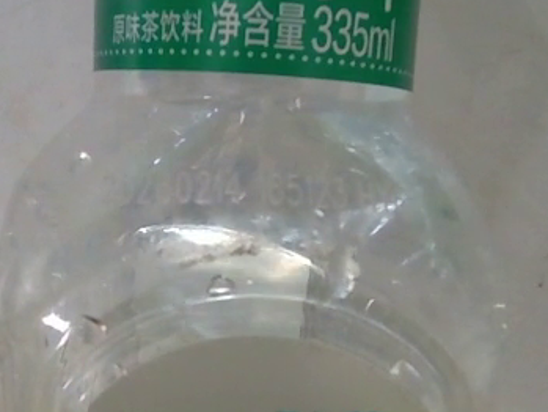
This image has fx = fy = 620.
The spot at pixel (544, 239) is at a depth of 11.8 cm.
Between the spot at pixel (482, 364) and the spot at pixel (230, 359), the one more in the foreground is the spot at pixel (230, 359).
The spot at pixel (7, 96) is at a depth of 10.8 cm.
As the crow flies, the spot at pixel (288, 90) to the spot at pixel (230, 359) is 3.0 cm.
